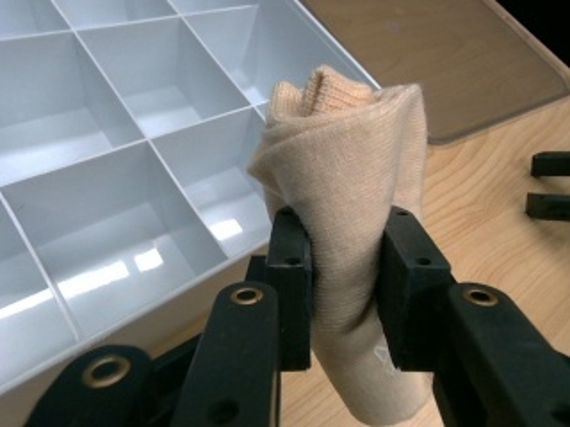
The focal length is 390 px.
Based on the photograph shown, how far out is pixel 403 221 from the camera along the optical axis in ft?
0.302

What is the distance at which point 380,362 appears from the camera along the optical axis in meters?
0.096

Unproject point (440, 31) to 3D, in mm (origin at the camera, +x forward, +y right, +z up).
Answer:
(440, 182, 213)

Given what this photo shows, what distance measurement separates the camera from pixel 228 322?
0.062 meters

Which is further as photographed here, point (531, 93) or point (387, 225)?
point (531, 93)

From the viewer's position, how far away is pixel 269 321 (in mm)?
62

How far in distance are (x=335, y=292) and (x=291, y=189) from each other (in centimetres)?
2.6

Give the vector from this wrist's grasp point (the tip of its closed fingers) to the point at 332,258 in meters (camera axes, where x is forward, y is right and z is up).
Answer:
(-0.025, -0.004, -0.003)

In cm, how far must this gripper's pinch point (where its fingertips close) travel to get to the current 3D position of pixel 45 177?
12.6

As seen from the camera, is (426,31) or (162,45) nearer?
(162,45)

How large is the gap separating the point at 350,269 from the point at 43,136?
217 mm

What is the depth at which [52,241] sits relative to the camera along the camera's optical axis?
0.201 metres

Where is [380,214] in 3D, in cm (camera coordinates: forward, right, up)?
(8.8, 2.2, 0.0)

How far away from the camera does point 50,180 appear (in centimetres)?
16.6

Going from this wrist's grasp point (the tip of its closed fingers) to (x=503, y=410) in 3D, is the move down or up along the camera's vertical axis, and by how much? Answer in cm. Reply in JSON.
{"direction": "down", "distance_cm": 1.7}

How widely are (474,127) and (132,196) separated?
31.1 cm

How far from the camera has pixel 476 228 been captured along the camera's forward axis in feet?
0.968

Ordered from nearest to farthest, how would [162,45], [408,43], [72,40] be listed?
[72,40]
[162,45]
[408,43]

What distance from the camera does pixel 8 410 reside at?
0.393 feet

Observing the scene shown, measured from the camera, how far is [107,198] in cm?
20.0

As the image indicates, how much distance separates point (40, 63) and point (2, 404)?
17.0 cm

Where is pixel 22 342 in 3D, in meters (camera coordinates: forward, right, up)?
(0.176, -0.117, -0.058)

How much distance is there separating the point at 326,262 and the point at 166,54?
8.50 inches

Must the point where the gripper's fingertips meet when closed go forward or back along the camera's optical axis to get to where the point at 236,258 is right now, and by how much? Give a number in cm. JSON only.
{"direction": "forward", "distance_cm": 2.9}

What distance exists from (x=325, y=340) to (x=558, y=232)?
0.319 metres

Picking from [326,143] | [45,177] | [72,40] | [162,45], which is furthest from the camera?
[162,45]

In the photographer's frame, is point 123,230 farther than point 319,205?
Yes
